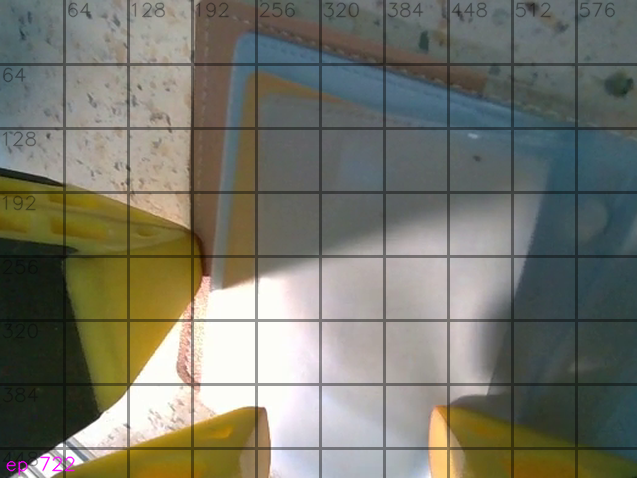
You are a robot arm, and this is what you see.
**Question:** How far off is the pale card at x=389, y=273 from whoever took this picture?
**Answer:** Around 8.9 centimetres.

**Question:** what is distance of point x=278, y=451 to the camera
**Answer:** Looks like 12.3 centimetres.

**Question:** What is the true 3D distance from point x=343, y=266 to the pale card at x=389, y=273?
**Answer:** Somewhere around 1.0 centimetres.

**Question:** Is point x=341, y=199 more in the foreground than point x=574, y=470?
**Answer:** no

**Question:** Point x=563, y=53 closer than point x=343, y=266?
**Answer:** yes

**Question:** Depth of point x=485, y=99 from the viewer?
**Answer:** About 7.6 centimetres.

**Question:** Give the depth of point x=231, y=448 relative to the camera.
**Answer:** Depth: 7.2 centimetres.

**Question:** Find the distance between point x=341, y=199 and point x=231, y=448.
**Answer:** They're about 4.7 centimetres apart.

